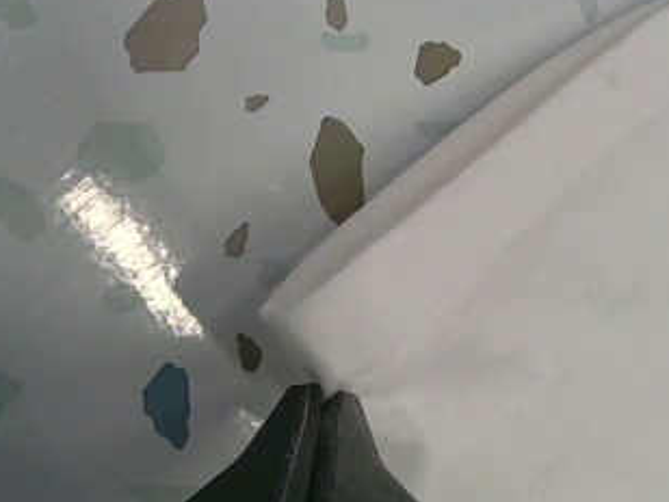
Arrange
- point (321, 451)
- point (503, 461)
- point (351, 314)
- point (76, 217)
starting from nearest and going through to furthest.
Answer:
point (321, 451) → point (76, 217) → point (351, 314) → point (503, 461)

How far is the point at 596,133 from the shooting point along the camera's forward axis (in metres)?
0.20

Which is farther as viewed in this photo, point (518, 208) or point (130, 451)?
point (518, 208)

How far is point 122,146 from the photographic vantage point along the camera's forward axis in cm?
14.9

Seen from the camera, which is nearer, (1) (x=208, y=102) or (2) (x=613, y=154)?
(1) (x=208, y=102)

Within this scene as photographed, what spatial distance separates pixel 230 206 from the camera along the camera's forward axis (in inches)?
6.28

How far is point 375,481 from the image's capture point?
0.10 metres

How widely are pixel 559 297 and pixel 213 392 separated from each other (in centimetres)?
8.8

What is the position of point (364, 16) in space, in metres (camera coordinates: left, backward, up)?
(-0.006, -0.171, 0.047)

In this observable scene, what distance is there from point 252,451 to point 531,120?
11.1 cm

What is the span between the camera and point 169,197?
0.15m

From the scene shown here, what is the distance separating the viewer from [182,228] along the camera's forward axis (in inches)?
6.12

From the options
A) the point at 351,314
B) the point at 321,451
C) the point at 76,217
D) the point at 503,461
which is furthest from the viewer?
the point at 503,461

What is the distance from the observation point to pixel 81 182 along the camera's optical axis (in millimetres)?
146

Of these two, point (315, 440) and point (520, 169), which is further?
point (520, 169)

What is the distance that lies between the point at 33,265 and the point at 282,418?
51 millimetres

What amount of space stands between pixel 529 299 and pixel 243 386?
7.2cm

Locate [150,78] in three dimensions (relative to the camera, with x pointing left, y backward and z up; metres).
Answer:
(0.032, -0.151, 0.030)

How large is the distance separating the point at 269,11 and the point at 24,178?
5.5 cm

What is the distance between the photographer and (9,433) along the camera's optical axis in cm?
14.3

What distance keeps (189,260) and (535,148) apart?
0.276 feet

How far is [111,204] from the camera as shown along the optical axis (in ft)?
0.49

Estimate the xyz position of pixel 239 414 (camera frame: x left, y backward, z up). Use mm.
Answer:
(18, -163, -32)
